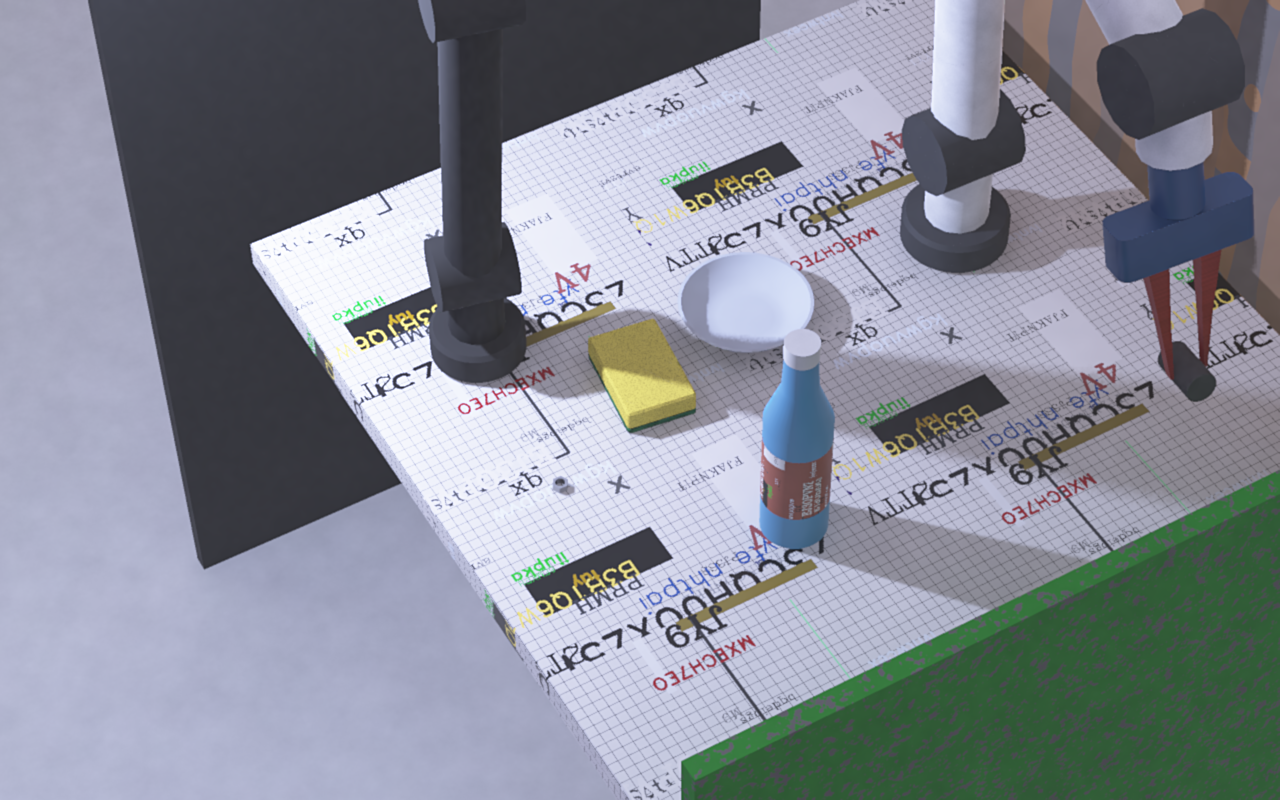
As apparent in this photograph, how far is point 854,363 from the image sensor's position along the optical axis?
2691 millimetres

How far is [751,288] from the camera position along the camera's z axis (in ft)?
9.011

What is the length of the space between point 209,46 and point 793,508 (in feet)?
3.009

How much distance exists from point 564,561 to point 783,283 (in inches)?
14.55

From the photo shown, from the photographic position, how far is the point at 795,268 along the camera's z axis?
273.5cm

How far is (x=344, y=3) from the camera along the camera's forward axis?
10.237ft

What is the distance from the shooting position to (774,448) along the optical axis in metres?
2.464

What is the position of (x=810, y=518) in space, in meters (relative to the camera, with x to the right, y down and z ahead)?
(0.145, 0.101, 2.525)

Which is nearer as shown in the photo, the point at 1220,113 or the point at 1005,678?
the point at 1005,678

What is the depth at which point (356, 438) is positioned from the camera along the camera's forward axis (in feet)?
11.867

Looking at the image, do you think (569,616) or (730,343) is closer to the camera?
(569,616)

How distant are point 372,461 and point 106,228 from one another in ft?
2.010

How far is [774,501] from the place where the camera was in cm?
251.4

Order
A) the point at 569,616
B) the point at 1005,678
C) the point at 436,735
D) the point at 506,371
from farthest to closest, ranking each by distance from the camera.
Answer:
the point at 436,735 → the point at 506,371 → the point at 569,616 → the point at 1005,678

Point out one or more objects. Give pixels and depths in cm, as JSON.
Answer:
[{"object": "bottle", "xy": [797, 449], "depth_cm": 245.2}, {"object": "cylinder", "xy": [1190, 373], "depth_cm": 245.9}]

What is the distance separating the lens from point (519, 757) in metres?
3.452

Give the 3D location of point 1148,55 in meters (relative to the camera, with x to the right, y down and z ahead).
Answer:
(0.384, -0.260, 2.248)

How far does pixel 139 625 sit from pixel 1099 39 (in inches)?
55.38
